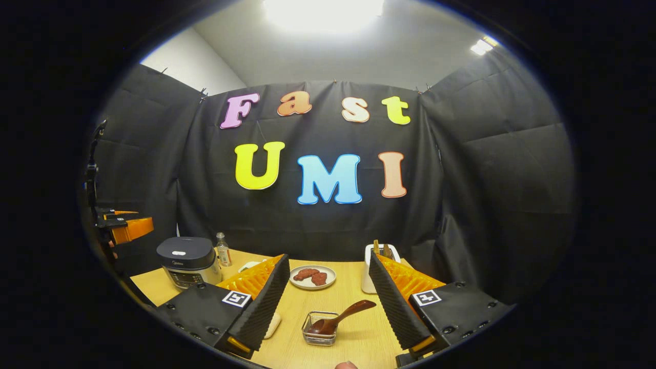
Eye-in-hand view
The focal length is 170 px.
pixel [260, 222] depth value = 36.5in
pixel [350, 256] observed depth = 36.2in
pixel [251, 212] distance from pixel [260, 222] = 3.6in
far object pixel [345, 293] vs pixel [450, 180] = pixel [450, 180]
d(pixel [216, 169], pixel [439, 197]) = 60.3in
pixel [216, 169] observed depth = 36.9in
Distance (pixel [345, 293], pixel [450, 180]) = 37.4in
